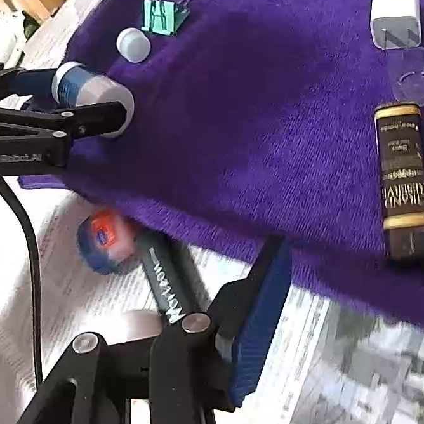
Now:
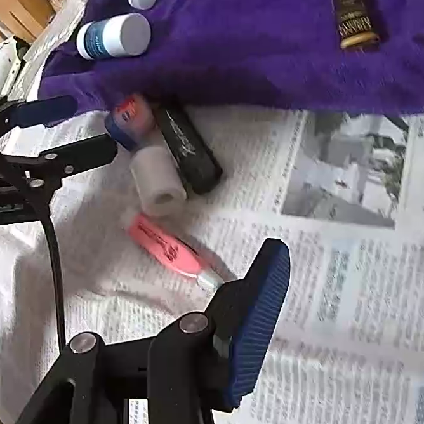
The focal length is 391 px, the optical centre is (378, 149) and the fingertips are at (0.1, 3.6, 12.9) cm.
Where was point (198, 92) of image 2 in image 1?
[190, 235]
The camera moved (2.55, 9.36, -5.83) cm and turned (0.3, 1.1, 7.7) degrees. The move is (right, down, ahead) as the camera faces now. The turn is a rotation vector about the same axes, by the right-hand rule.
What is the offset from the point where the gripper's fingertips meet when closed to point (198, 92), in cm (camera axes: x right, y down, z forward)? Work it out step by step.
Match in image 1: (190, 235)
Lens distortion: too large to triangulate
Depth by eye ≈ 22.6 cm
Right of the camera ≈ -11.4 cm
Down from the camera ≈ -3.6 cm
Offset = (right, down, depth) - fingertips = (-11.4, -3.6, 22.6) - (0.1, 3.6, 12.9) = (-11.5, -7.2, 9.7) cm
Is that point where the fingertips would close? no
